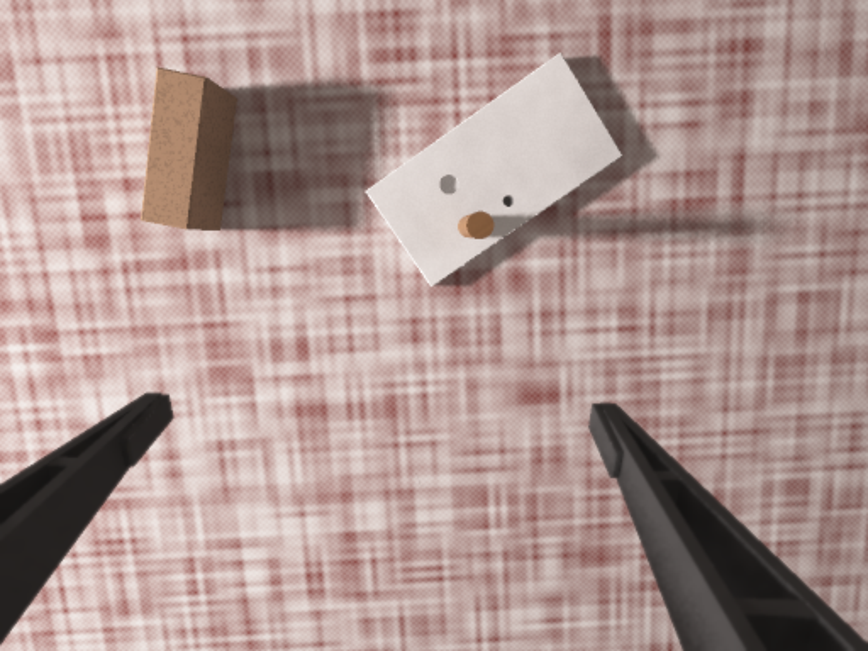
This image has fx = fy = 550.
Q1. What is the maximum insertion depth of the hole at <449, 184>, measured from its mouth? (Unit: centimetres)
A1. about 0.3 centimeters

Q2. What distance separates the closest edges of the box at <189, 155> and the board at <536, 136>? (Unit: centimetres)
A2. about 6.0 centimeters

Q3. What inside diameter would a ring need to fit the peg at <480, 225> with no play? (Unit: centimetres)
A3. about 0.9 centimeters

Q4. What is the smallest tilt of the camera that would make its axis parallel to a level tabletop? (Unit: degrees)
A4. about 80°

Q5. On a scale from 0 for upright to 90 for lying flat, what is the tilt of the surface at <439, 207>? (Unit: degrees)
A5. about 90°

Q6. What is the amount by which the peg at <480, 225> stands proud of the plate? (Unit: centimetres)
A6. about 5.0 centimeters

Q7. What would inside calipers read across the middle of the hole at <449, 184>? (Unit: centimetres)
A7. about 0.8 centimeters

